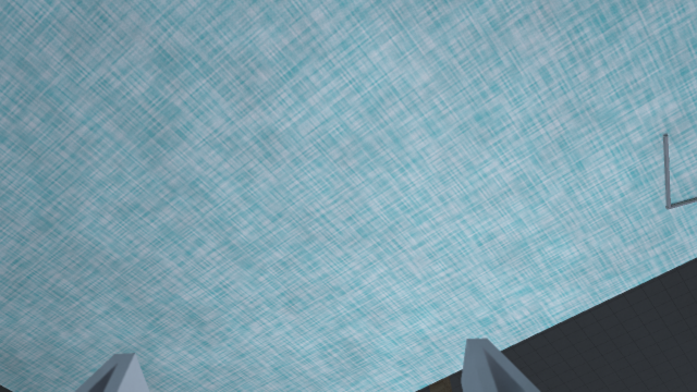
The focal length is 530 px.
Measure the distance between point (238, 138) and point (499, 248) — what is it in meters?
0.255

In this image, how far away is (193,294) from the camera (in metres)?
0.515

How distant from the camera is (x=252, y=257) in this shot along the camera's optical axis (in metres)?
0.490

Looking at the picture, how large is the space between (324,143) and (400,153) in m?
0.062

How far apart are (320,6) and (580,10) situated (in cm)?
18.3

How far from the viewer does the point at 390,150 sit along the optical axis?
42.9cm

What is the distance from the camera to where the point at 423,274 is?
19.84 inches

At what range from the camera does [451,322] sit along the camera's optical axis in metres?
0.540

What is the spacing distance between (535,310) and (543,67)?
259 millimetres

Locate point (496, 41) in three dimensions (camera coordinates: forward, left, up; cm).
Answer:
(38.0, -10.8, 11.2)

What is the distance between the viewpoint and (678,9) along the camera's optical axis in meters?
0.369

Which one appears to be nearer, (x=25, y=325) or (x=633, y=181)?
(x=633, y=181)

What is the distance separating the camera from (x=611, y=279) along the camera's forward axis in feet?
1.670

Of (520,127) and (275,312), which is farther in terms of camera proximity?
(275,312)

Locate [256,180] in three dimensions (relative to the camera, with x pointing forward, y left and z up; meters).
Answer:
(0.444, 0.078, 0.013)

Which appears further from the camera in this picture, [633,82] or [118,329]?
[118,329]

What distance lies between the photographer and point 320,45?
1.252ft
